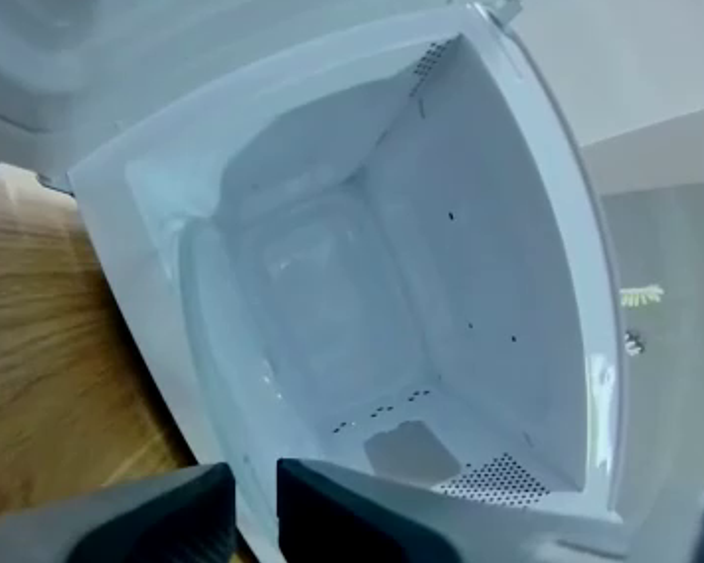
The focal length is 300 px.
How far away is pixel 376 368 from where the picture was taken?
389 mm

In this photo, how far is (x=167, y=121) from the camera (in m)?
0.103

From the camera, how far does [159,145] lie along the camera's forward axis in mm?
110

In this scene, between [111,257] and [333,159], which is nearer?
[111,257]

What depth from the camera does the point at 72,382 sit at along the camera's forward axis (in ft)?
0.239

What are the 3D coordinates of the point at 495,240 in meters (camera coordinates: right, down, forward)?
(0.097, -0.029, 0.206)

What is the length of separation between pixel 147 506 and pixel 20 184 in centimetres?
14.3

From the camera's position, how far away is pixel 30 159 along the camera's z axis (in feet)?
0.214

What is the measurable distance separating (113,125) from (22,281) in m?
0.071

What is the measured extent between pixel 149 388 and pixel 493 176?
0.733ft

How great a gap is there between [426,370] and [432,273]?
0.139 meters

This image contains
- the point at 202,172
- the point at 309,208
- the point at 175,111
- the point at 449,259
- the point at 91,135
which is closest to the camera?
the point at 91,135

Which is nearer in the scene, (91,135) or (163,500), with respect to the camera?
(163,500)

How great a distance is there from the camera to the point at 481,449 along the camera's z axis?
0.245 m

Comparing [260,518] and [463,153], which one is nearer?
[260,518]

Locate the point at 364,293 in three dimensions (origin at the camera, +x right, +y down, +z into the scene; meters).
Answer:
(0.016, 0.015, 0.385)

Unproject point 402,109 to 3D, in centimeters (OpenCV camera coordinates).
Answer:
(4.0, -12.1, 20.8)

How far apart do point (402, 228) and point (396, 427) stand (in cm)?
22.1

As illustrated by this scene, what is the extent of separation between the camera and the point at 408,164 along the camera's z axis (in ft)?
0.861

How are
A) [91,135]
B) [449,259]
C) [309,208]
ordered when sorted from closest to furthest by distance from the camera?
[91,135] → [449,259] → [309,208]

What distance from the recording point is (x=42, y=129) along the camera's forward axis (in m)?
0.062

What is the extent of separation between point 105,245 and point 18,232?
1.50 inches

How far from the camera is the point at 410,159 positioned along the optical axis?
0.254 m
